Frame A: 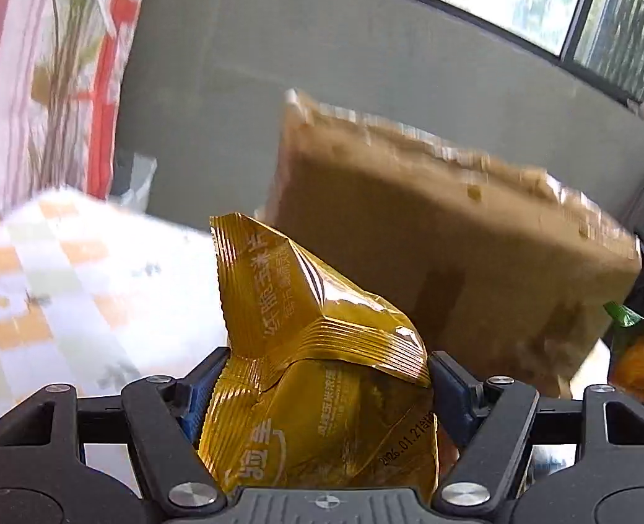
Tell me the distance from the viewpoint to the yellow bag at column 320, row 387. 0.11 meters
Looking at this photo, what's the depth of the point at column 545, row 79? 1.49 meters
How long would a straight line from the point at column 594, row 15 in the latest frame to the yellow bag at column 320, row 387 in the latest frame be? 2.12 meters
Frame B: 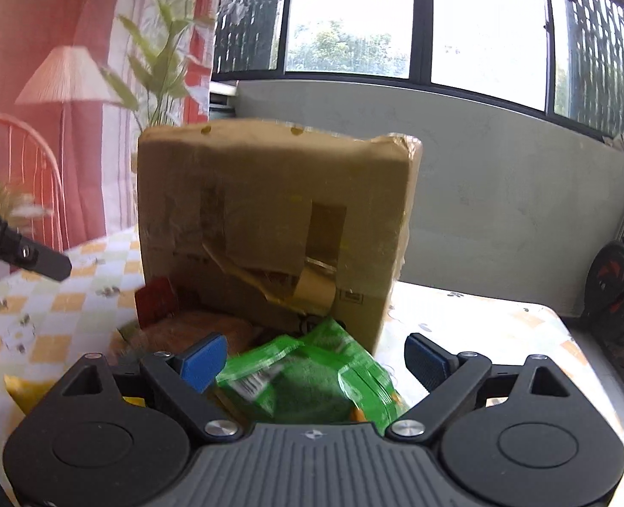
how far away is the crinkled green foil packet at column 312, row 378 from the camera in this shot 0.17 meters
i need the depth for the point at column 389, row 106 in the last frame 1.35 meters
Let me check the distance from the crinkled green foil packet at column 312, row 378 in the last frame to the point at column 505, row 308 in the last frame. 0.44 meters
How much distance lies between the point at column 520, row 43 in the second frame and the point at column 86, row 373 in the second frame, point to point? 1.96 meters
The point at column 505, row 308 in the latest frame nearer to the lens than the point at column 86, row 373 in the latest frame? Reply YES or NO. NO
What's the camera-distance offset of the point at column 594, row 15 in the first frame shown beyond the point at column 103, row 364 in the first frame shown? 1.17 meters
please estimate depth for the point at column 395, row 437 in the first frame 0.12 meters
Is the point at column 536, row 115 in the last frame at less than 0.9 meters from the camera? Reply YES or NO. NO
